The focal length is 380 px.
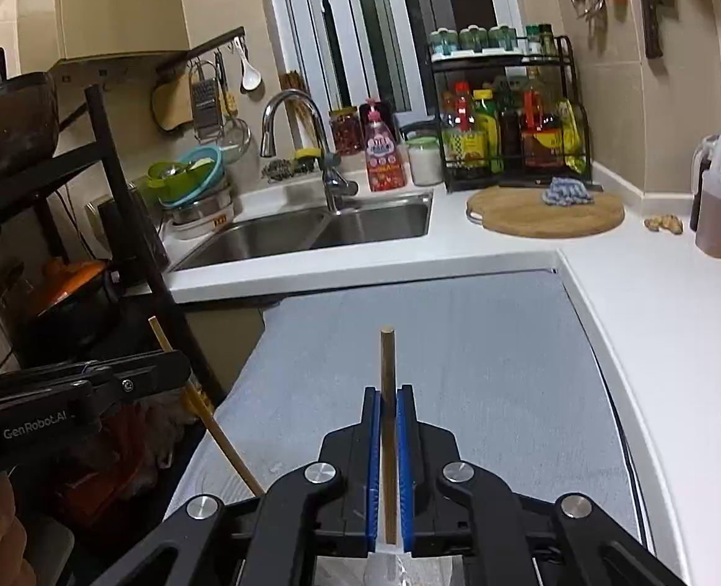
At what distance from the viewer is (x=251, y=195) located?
1.283m

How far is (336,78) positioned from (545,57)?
0.684 metres

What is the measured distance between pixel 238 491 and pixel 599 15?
1068 millimetres

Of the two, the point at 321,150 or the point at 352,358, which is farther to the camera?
the point at 321,150

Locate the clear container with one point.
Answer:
(409, 580)

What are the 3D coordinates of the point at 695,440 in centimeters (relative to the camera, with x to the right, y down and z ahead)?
(29.2, 12.7, 21.6)

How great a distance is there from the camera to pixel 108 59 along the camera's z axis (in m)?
0.773

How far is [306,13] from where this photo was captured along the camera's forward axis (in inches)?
41.09

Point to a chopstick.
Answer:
(388, 385)

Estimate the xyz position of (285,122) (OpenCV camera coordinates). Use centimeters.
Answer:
(-24.9, -55.4, 113.7)

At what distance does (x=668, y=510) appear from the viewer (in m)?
0.179

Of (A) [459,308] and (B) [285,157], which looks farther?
(B) [285,157]

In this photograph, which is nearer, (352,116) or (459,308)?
(459,308)

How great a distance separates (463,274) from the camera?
63.9cm

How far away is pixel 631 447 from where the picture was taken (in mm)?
268

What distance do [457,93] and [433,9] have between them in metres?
0.376

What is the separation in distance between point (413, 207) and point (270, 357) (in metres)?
0.614

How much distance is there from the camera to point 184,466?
0.804 metres

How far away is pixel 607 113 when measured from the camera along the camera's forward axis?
669 millimetres
